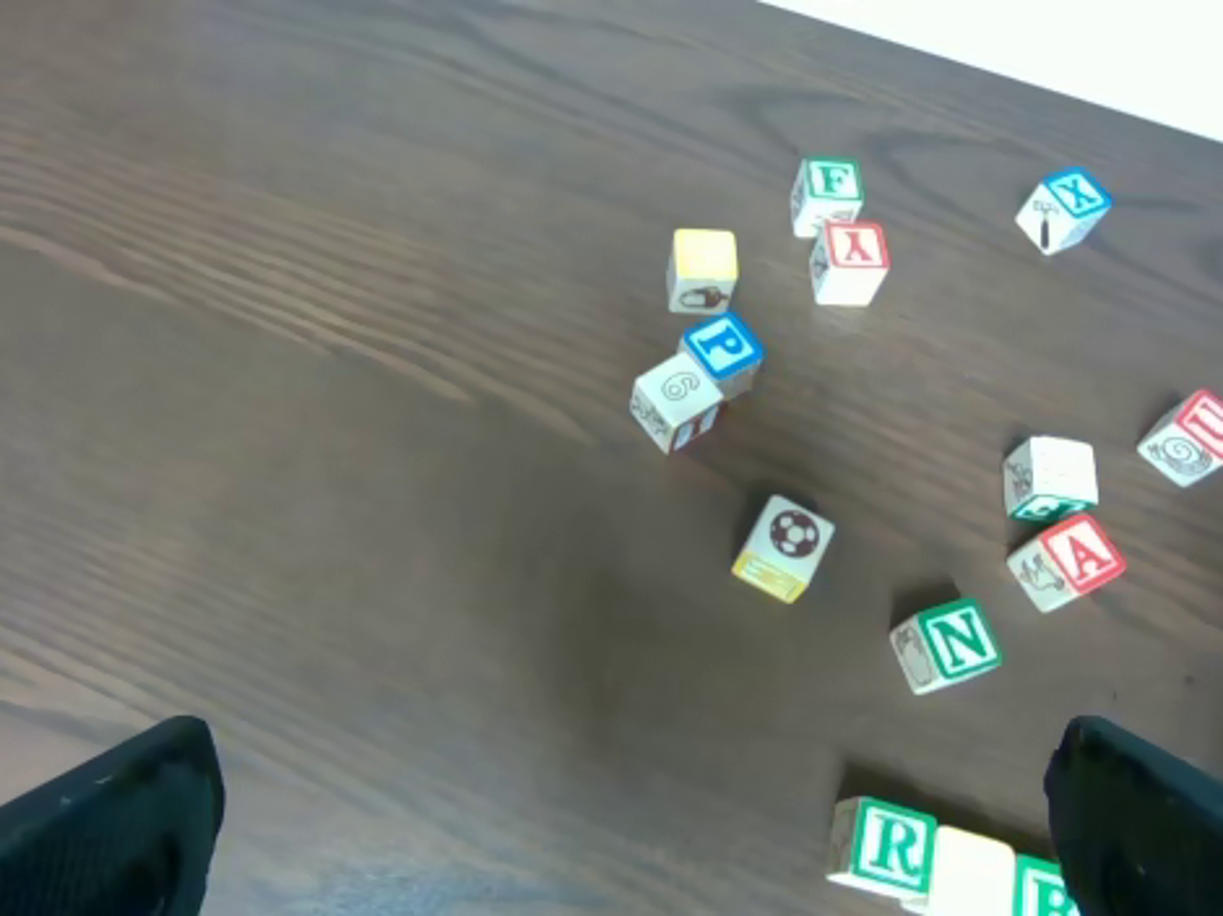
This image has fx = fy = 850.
The pale block seen at (677, 394) measures 3.9 cm across.
